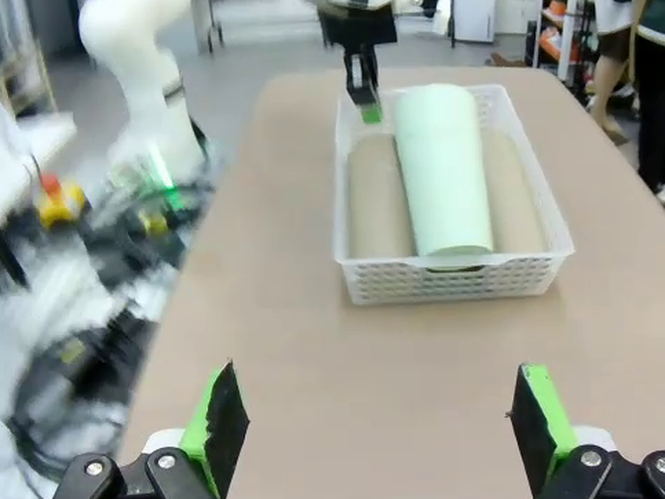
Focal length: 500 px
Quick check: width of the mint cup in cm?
7.3 cm

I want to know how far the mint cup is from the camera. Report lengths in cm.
42.4 cm

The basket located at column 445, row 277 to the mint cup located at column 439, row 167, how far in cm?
9.7 cm

